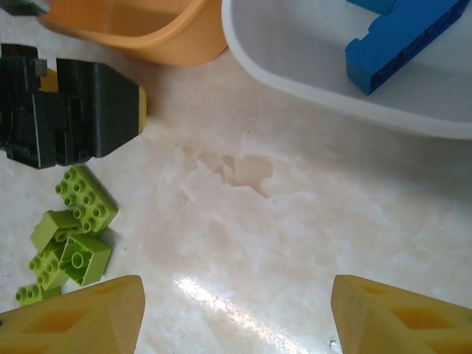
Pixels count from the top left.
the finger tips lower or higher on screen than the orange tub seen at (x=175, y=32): Lower
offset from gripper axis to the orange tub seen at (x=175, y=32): 34 millimetres to the left, then 77 millimetres up
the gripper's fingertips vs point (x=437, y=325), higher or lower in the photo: Higher
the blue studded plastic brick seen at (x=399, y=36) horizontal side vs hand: Right
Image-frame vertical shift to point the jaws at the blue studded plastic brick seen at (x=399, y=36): Up
